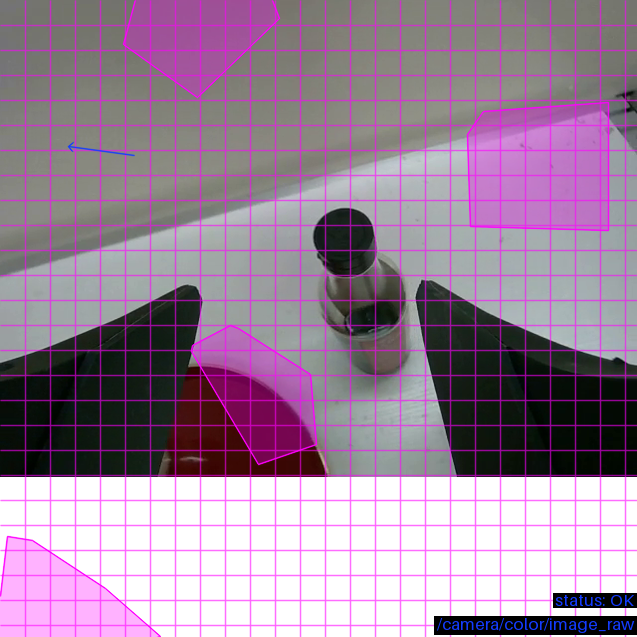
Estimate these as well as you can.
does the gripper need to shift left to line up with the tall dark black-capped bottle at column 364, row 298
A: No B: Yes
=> A
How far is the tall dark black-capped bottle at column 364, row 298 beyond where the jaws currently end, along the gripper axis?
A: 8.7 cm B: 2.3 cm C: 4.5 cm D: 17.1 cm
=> C
